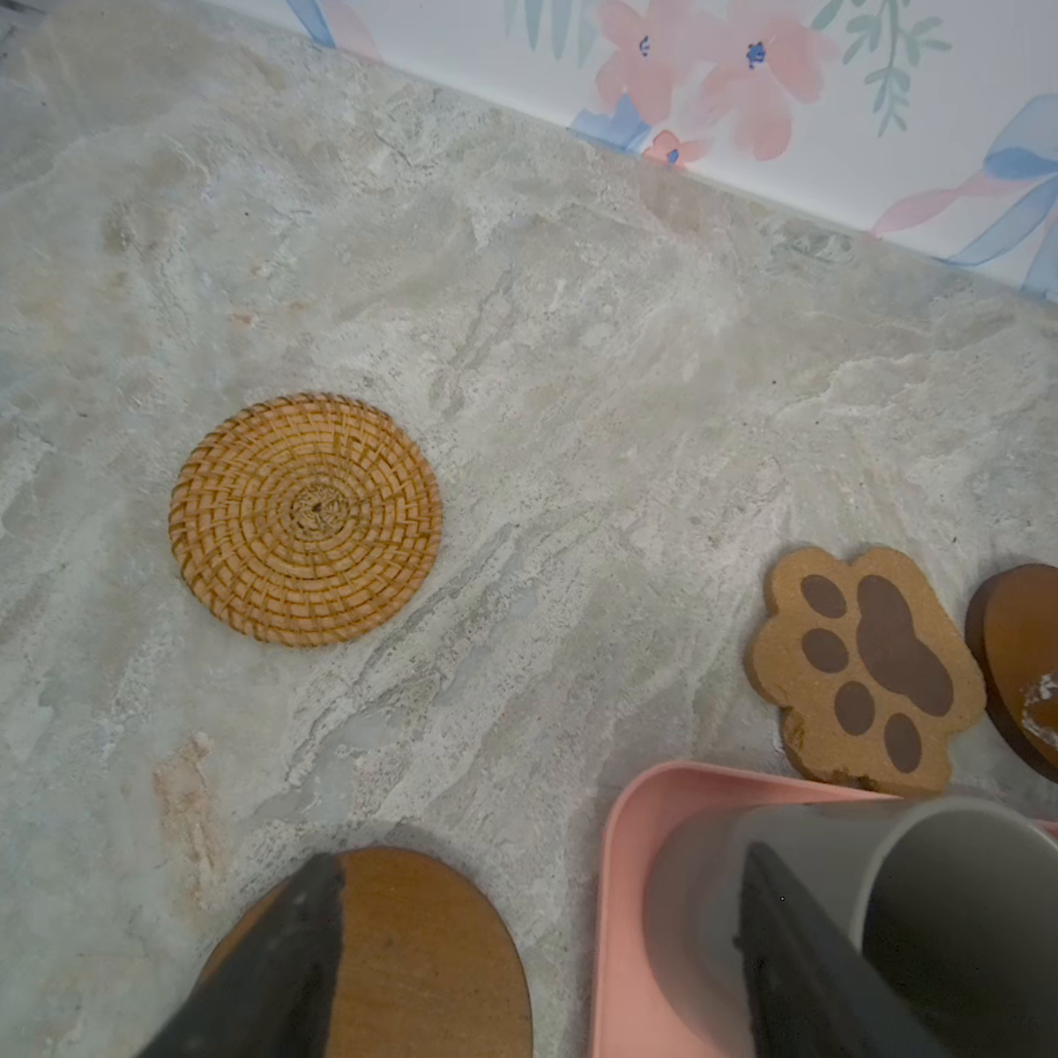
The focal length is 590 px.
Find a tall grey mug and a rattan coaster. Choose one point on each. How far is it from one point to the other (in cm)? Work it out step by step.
Tall grey mug: at (958, 897), depth: about 17.2 cm
Rattan coaster: at (306, 519), depth: about 24.3 cm
Offset across the image: about 24.0 cm
Depth offset = 24.3 - 17.2 = 7.1 cm
Distance = sqrt(offset across the image^2 + depth offset^2) = sqrt(24.0^2 + 7.1^2) = 25.0 cm
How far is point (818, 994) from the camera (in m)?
0.068
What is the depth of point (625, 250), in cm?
34.7
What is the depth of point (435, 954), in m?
0.197
